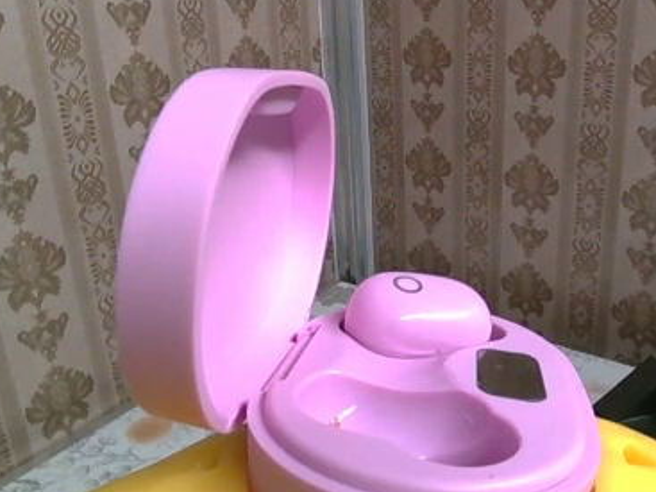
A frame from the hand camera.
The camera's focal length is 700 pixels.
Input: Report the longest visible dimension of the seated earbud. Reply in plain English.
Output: Lengthwise, the seated earbud comes in at around 2.1 cm.
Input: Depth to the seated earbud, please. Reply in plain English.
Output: The seated earbud has a depth from the camera of 9.3 cm.
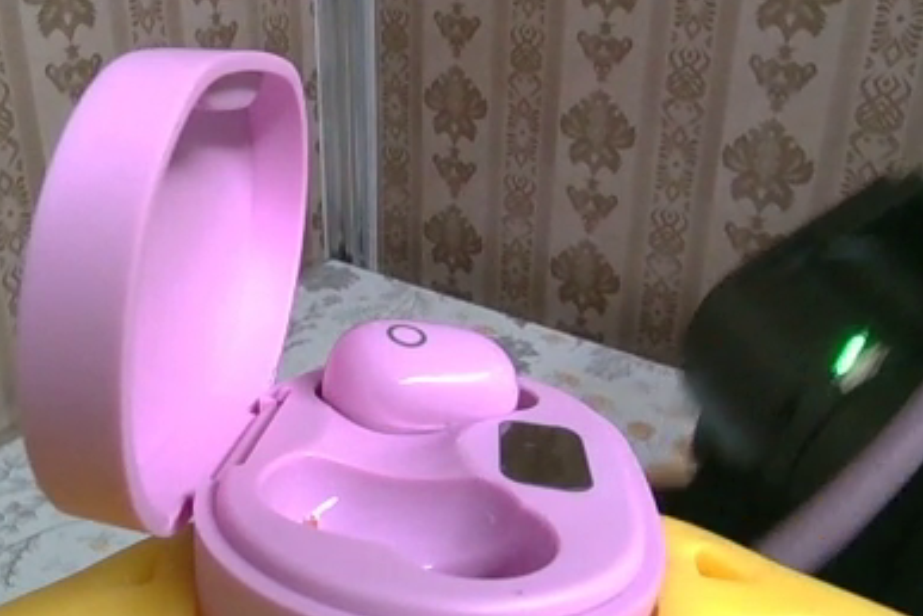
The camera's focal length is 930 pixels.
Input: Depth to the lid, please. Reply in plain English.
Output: The lid has a depth from the camera of 9.2 cm.
